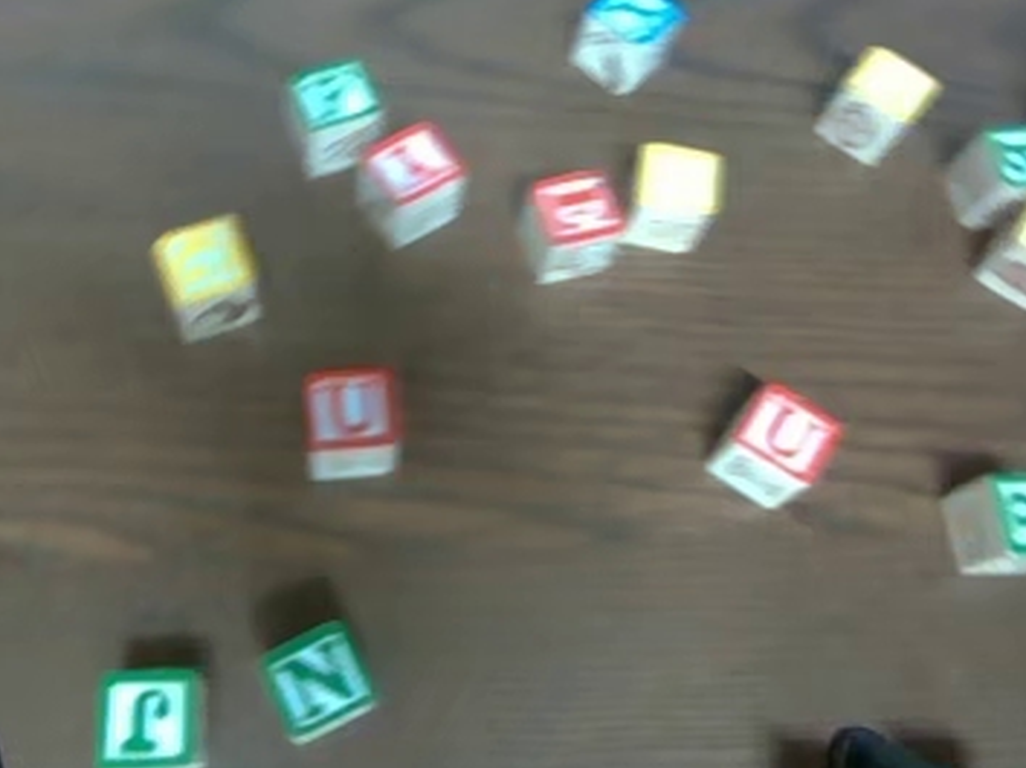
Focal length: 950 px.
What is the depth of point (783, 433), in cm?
33.8
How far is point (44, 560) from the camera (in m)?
0.337
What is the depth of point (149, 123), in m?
0.404
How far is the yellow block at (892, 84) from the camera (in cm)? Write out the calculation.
Real size ≈ 3.3 cm
Edge pixels: (859, 63), (925, 105)
Size in pixels = sqrt((925 - 859)^2 + (105 - 63)^2) = 78 px
Distance = focal length * real size / size in pixels = 950 * 3.3 / 78 = 40.2 cm
